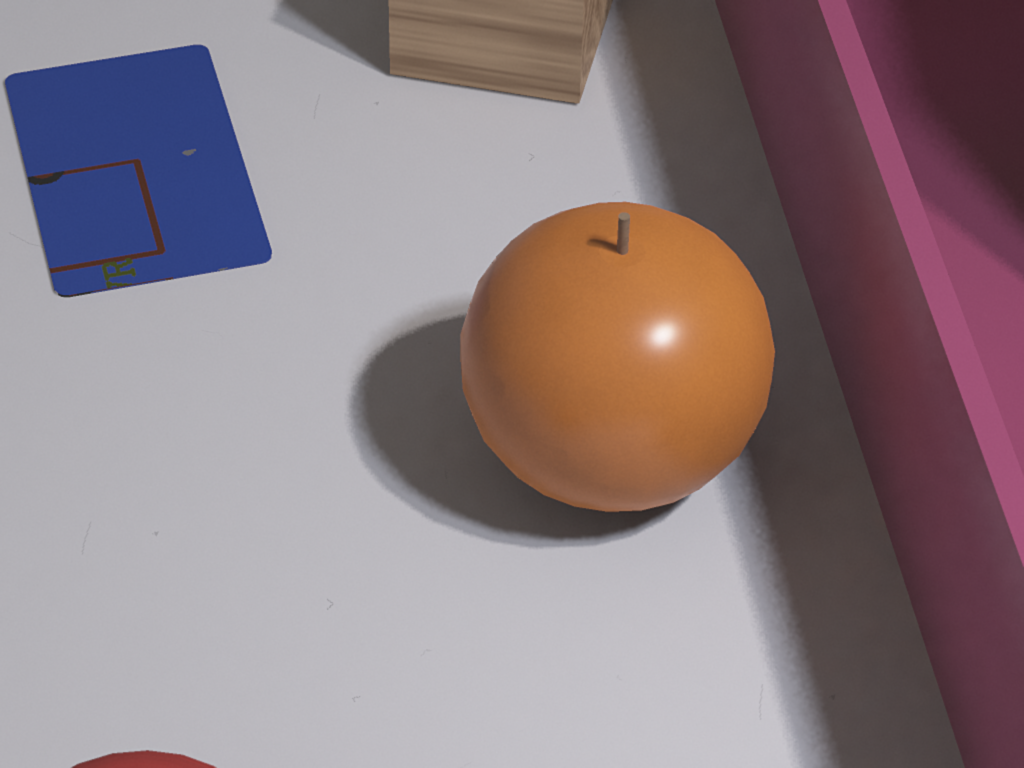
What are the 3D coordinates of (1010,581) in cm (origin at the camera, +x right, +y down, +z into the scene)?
(9.7, 3.9, 59.7)

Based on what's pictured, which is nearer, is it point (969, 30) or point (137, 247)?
point (137, 247)

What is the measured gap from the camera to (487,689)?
2.164 feet

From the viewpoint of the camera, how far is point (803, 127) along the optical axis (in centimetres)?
73.5

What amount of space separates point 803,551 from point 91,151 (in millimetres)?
217

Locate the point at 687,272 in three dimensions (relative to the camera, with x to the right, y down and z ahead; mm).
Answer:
(38, -24, 661)

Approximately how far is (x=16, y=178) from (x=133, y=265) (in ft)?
0.15

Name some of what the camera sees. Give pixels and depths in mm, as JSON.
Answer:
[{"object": "card", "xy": [135, 171], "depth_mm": 773}]

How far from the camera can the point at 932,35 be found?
0.81m

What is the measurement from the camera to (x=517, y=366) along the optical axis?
2.161ft

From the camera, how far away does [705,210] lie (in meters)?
0.77

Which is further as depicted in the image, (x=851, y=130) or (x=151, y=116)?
(x=151, y=116)

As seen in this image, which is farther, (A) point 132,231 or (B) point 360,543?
(A) point 132,231

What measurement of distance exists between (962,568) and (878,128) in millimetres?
105

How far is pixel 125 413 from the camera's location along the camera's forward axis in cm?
71.6

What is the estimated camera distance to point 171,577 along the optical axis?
2.233 feet

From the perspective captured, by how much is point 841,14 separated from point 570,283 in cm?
10.1

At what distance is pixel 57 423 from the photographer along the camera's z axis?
2.339 ft
